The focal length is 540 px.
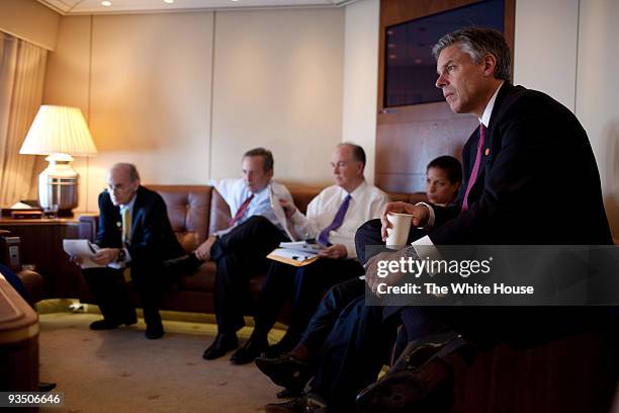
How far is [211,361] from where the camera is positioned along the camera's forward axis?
2.90 metres

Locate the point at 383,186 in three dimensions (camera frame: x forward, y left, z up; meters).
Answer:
(3.97, -0.54, 0.14)

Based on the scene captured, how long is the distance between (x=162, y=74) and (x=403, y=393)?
148 inches

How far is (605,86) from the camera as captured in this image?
2.42 m

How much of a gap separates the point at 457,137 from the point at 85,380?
256 cm

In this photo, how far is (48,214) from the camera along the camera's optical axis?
393 centimetres

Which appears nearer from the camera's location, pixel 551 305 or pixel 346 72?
pixel 551 305

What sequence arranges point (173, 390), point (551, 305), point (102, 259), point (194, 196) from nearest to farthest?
point (551, 305), point (173, 390), point (102, 259), point (194, 196)

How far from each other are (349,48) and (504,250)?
3.02 metres

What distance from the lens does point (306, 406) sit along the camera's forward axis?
2.06 metres

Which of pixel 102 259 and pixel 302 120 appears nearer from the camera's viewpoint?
pixel 102 259

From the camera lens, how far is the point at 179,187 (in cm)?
401

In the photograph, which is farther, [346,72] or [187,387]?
[346,72]

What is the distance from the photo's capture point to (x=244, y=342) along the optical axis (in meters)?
3.26

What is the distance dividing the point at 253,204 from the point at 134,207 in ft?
2.45

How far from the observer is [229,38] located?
4422 mm

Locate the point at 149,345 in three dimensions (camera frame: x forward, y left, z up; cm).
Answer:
(315, 93, -80)

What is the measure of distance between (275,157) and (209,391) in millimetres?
2278

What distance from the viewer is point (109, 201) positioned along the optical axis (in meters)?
3.47

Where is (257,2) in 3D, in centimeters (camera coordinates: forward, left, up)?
(425, 41, 159)

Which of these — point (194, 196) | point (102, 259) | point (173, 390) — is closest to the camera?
point (173, 390)

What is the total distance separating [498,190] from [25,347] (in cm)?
116

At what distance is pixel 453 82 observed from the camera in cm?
175
